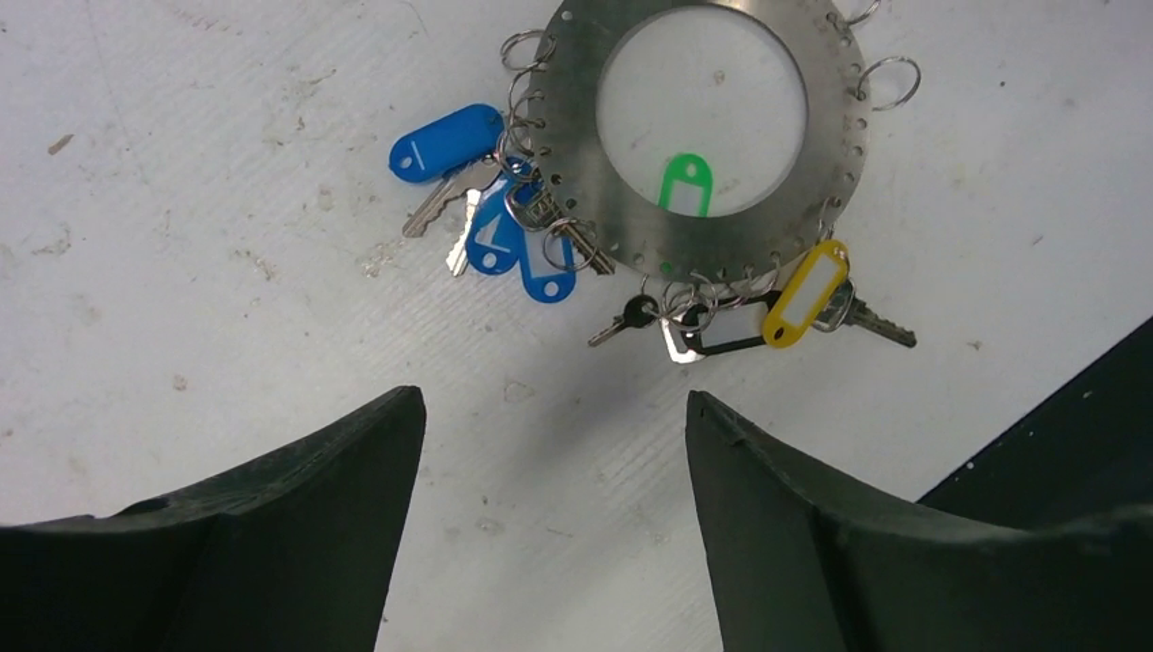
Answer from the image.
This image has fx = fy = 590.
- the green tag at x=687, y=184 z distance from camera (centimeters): 24.1
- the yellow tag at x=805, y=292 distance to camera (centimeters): 23.5
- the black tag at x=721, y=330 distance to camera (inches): 9.7
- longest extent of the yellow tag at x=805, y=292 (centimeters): 4.9
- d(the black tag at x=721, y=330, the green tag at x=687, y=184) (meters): 0.062
